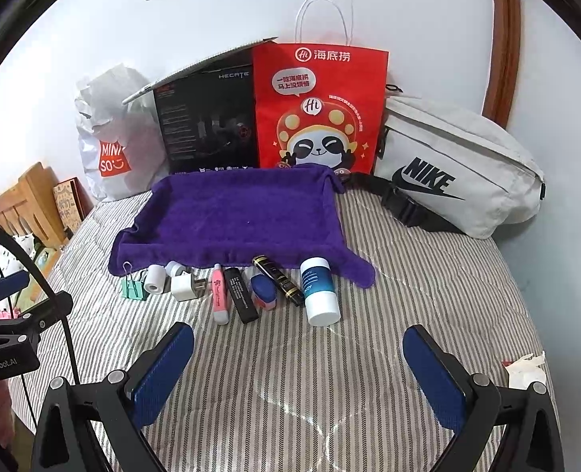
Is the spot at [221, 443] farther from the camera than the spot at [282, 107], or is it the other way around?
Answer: The spot at [282, 107].
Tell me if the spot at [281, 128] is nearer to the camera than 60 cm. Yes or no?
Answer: Yes.
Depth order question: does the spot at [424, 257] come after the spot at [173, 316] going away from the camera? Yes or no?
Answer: Yes.
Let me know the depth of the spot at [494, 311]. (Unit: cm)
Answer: 25.2 cm.
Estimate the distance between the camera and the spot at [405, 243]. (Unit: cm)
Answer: 35.5 cm.
